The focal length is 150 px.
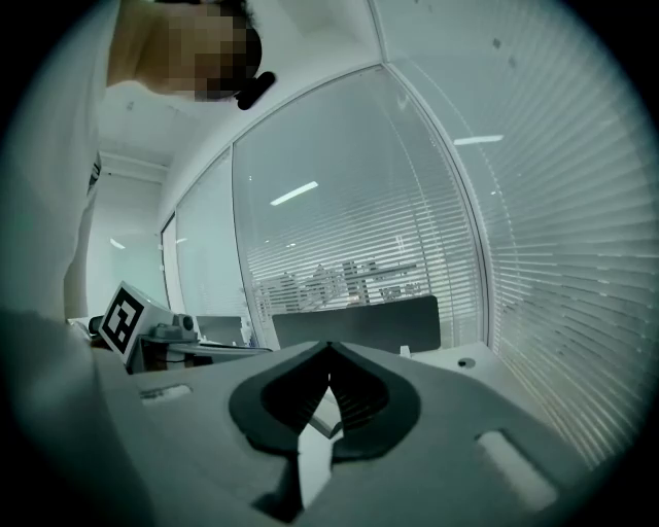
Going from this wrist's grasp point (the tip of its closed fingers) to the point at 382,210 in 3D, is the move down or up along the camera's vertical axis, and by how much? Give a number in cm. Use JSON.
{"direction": "up", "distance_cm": 26.6}

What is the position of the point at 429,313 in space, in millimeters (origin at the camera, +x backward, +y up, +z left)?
(-512, -195, -380)

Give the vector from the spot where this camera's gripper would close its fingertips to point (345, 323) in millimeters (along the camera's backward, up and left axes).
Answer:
(-521, -209, -77)

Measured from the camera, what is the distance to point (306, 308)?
0.738 metres

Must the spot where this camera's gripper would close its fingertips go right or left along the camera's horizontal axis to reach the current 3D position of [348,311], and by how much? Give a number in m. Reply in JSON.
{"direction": "right", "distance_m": 0.088}

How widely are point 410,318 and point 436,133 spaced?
2.683 feet

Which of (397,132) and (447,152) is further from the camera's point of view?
(397,132)

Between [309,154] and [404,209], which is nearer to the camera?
[404,209]

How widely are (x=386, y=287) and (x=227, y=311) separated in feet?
3.433

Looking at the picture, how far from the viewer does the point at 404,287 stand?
588mm

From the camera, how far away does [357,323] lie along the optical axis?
24.01 inches

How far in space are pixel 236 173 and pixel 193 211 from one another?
71.1cm

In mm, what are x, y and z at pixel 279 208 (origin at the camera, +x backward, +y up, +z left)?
(-791, 286, 265)

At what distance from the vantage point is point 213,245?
1.023 meters

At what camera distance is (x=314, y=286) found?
0.722 meters

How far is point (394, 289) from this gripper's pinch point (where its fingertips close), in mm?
569

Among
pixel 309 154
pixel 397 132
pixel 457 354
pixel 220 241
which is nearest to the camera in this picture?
pixel 457 354

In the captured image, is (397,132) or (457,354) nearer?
(457,354)

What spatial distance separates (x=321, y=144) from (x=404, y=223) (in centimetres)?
58.9

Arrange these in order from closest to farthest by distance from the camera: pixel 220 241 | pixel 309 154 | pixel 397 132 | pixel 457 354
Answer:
1. pixel 457 354
2. pixel 397 132
3. pixel 309 154
4. pixel 220 241

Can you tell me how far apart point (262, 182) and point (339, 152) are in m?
0.489

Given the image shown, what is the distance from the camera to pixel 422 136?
20.99 inches

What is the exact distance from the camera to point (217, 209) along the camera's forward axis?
1015 mm

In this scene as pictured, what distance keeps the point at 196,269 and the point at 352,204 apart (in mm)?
1409

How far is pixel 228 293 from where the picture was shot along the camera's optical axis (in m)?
0.949

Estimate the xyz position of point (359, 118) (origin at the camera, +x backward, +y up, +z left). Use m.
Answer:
(-0.632, 0.741, -0.161)

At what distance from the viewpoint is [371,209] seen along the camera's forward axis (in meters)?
0.628
